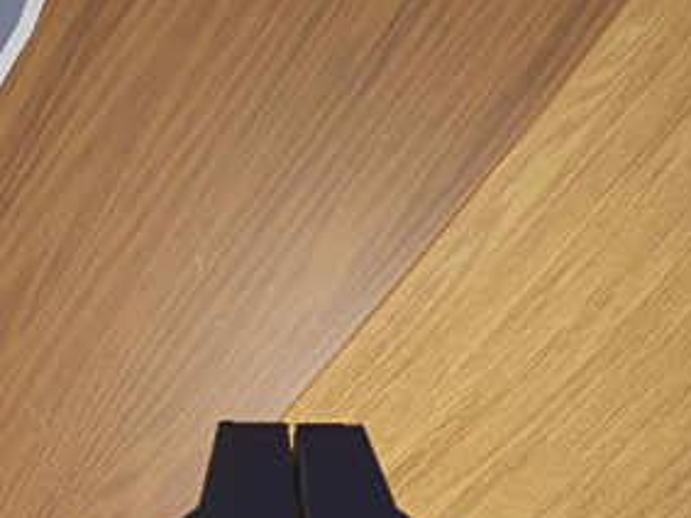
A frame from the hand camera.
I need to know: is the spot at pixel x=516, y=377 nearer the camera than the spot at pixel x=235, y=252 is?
no
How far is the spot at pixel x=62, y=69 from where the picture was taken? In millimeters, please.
approximately 177 millimeters
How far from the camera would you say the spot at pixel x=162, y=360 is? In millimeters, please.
approximately 217 millimeters
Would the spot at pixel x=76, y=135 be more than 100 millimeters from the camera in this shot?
yes
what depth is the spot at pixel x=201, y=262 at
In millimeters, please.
approximately 205 millimeters
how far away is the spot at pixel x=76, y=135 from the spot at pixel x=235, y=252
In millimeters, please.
approximately 50 millimeters
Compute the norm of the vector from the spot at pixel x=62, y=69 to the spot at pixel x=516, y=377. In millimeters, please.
approximately 1119 millimeters
